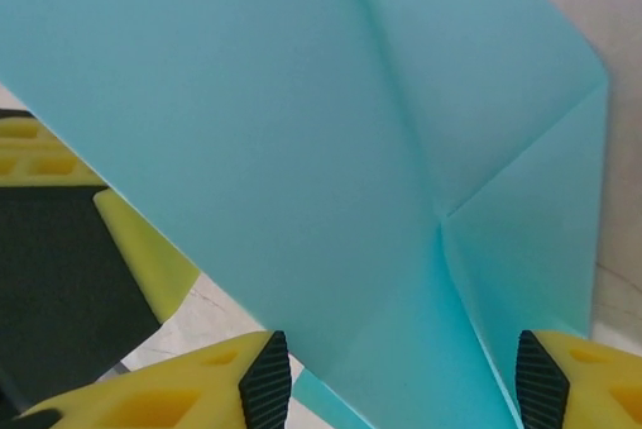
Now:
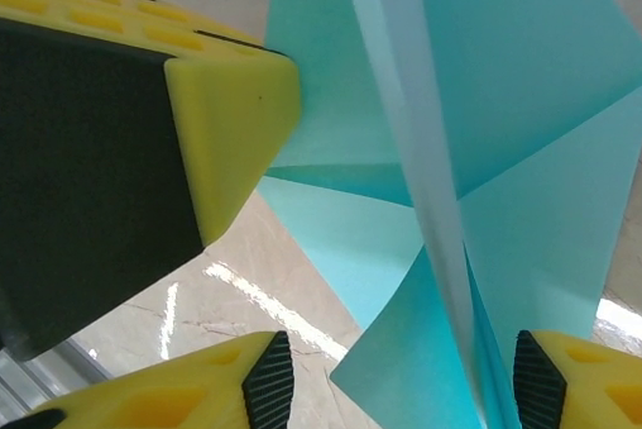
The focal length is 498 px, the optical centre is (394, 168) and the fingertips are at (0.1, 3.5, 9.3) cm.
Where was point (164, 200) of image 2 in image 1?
[116, 297]
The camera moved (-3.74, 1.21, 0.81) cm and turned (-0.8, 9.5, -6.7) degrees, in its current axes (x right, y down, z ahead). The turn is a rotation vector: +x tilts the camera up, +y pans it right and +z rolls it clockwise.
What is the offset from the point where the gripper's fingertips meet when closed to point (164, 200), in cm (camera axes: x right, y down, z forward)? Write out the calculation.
Match in image 1: (116, 297)
Lens distortion: small
Without the rotation = (116, 297) rotated by (0.8, -9.5, 6.7) degrees = (-18, 262)
Parallax in x = -18 − 164 = -182 px
Pixels from centre = -18 − 394 = -412 px
Depth = (focal length × move right − pixels from centre × move ahead) / parallax = (498 × (-3.74) − (-412) × 0.81) / (-182) = (-1862.52 − (-333.72)) / (-182) = -1528.8 / (-182) = 8.4 cm
Right of the camera = (x − centre x) × depth / focal length = (164 − 394) × 8.4 / 498 = -3.9 cm
Down from the camera = (y − centre y) × depth / focal length = (200 − 168) × 8.4 / 498 = 0.5 cm
From the fingertips = (right, down, depth) − fingertips = (-3.9, 0.5, 8.4) − (0.1, 3.5, 9.3) = (-4.0, -3.0, -0.9) cm
If I closed now, would that point be between the fingertips? no
